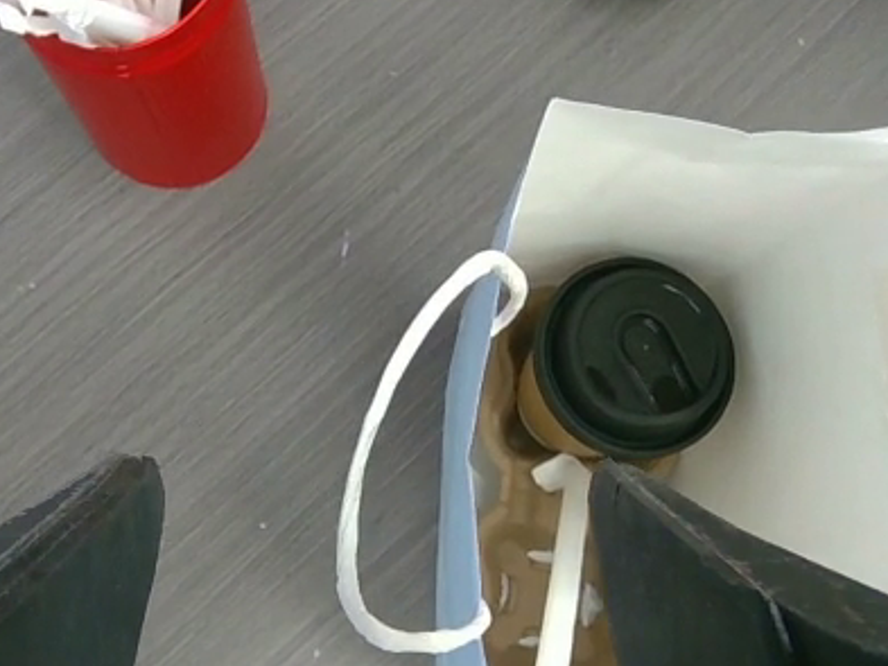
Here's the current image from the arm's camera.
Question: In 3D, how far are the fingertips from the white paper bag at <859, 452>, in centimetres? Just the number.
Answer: 21.8

